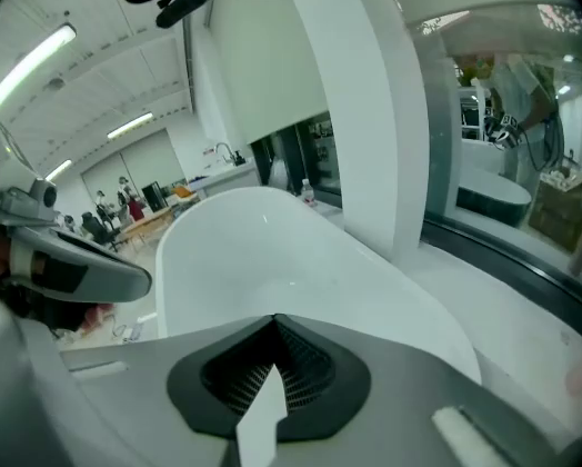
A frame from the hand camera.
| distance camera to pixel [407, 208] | 391 mm |
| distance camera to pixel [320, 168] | 1140 mm |
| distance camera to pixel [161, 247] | 659 mm |
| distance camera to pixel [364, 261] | 437 mm |
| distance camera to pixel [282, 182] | 1457 mm |
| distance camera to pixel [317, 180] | 1228 mm |
